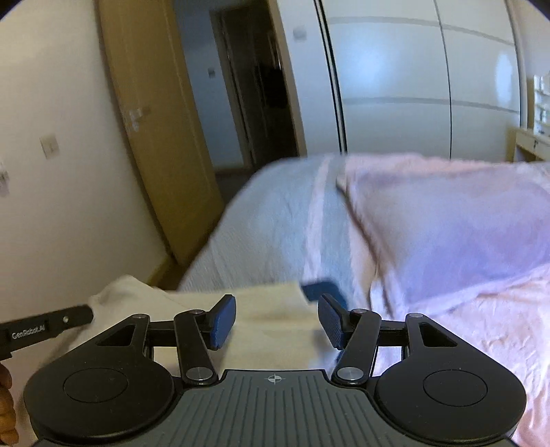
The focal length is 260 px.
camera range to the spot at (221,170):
2.93 metres
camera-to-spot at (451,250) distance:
0.35 metres
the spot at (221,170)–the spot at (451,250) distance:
2.87 metres
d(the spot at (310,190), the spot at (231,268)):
0.32 metres
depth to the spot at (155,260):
1.44 metres
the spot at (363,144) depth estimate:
1.69 metres
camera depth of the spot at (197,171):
1.75 metres
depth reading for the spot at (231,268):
0.49 metres
